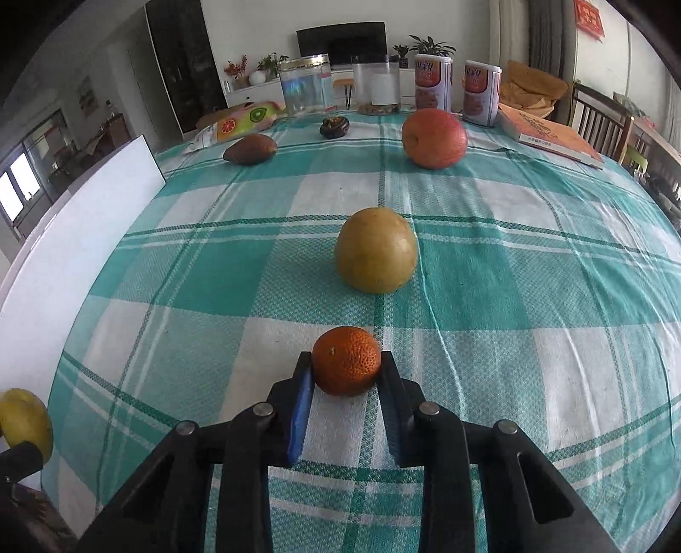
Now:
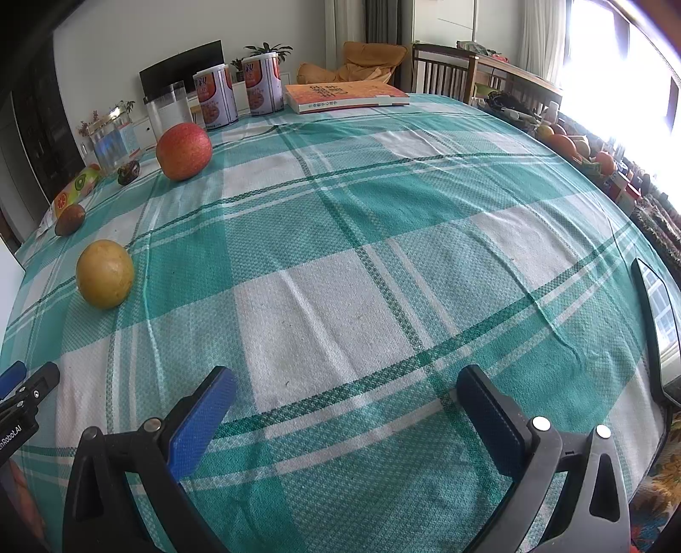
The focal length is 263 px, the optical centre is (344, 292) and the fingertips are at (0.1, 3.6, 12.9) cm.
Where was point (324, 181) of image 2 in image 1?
[574, 243]
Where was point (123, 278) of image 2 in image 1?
[411, 269]
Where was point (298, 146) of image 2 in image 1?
[538, 187]
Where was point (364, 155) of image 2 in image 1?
[595, 227]
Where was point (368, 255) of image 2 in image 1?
[611, 337]
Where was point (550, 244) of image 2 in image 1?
out of view
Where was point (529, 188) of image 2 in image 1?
out of view
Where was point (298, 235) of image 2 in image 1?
[570, 296]
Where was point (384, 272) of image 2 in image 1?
[618, 356]
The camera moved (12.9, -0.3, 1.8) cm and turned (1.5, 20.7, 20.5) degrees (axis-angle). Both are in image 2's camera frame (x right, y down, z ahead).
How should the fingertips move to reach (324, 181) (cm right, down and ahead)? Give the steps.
Match in image 1: (574, 243)
Lens distortion: too large to triangulate
Depth ≈ 21.0 cm
Right of the camera ≈ -1.7 cm
Down from the camera ≈ -9.6 cm
Offset = (right, down, depth) - fingertips = (-1.7, -9.6, 21.0) - (0.1, 3.6, 12.9) = (-1.8, -13.2, 8.1) cm
Would closing now pinch that exact spot? no
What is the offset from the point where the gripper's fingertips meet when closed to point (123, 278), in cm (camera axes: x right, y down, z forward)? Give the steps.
Match in image 1: (411, 269)
Lens distortion: too large to triangulate
Depth ≈ 13.1 cm
Right of the camera ≈ -15.0 cm
Down from the camera ≈ -1.0 cm
Offset = (right, down, depth) - fingertips = (-15.0, -1.0, 13.1) - (0.1, 3.6, 12.9) = (-15.1, -4.6, 0.2) cm
Would closing now pinch that exact spot? no
